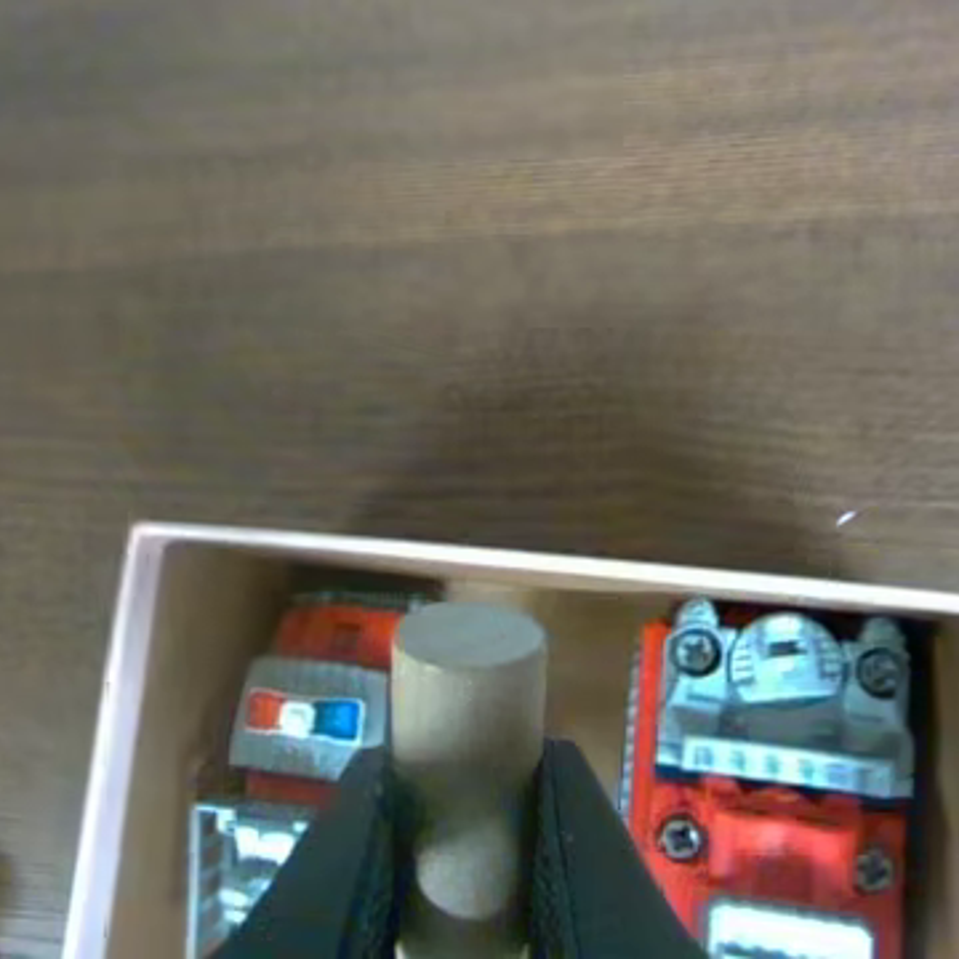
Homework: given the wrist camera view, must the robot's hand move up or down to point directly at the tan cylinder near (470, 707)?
Up.
